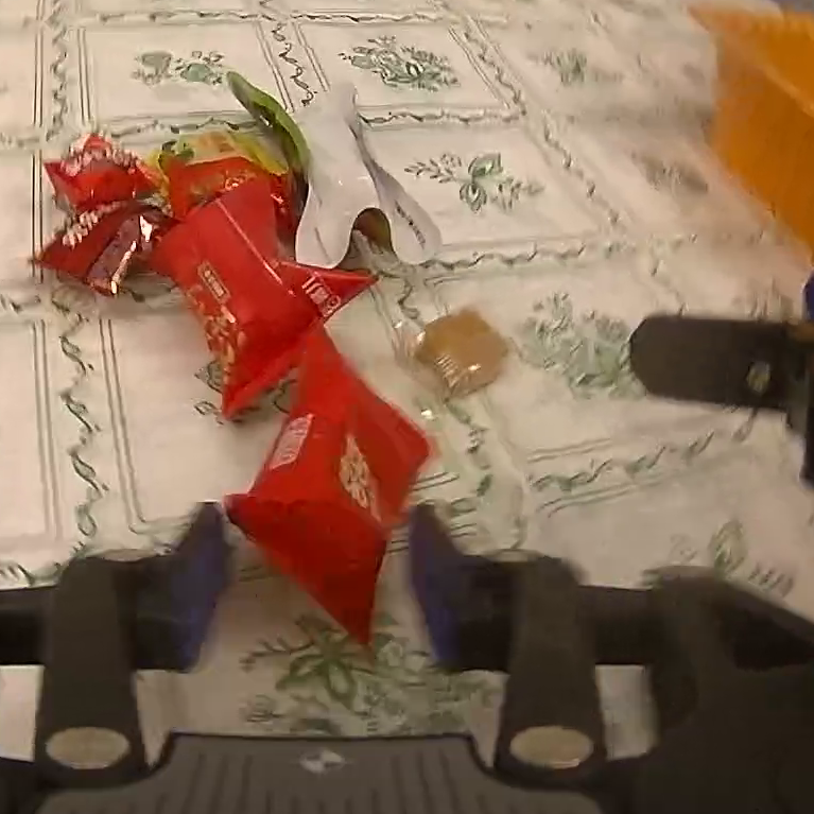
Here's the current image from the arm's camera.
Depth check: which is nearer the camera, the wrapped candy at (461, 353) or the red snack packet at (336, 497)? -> The red snack packet
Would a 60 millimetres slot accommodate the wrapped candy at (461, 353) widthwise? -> Yes
